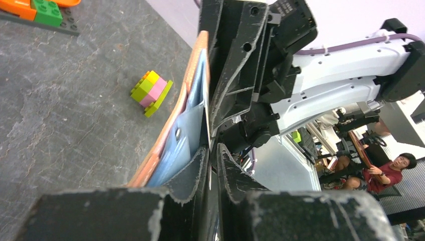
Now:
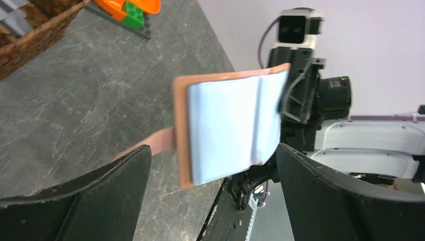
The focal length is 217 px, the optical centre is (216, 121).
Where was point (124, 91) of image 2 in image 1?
[58, 93]
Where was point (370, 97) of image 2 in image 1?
[332, 38]
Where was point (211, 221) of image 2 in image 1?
hidden
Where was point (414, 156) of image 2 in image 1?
[377, 80]
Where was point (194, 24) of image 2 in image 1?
[132, 10]
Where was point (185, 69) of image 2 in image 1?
[131, 57]
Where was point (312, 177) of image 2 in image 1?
on the gripper
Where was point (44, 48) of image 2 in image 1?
out of view
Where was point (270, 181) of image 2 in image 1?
[254, 149]
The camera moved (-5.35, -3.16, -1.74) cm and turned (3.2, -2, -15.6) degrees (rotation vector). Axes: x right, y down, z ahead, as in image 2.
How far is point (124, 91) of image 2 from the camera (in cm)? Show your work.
Match in image 1: (58, 93)
Lens distortion: small
Corrected for the turn = (58, 93) rotated by (-3.2, 2, 15.6) degrees = (82, 67)
Parallax in x = 82 − 124 = -42 px
Pixels from centre = 82 − 216 = -134 px
Depth = (focal length × move right − pixels from centre × move ahead) ÷ parallax = (217 × (-5.35) − (-134) × (-1.74)) ÷ (-42) = (-1160.95 − 233.16) ÷ (-42) = -1394.11 ÷ (-42) = 33.2 cm
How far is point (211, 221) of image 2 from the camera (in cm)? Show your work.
Match in image 1: hidden, so can't triangulate
Estimated depth ≈ 38.7 cm
